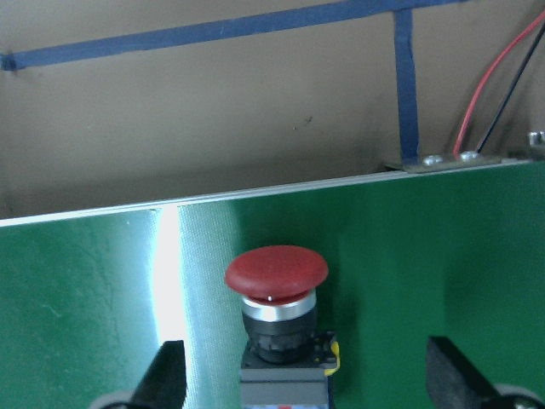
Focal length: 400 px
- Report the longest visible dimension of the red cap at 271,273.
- 0.041 meters
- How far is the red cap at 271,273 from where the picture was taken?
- 0.150 meters
